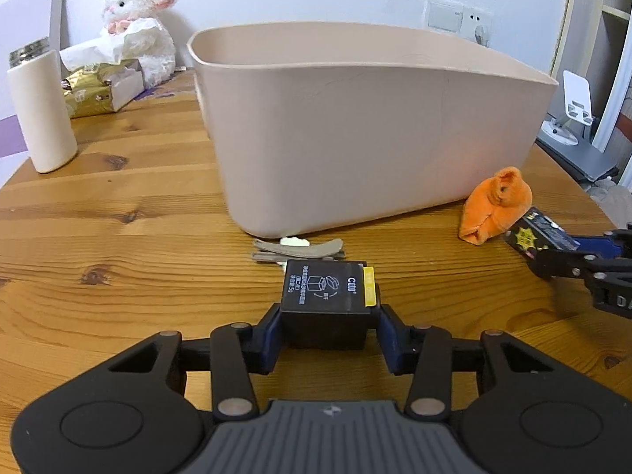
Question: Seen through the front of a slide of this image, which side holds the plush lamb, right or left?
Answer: left

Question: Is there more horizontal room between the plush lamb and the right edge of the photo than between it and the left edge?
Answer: yes

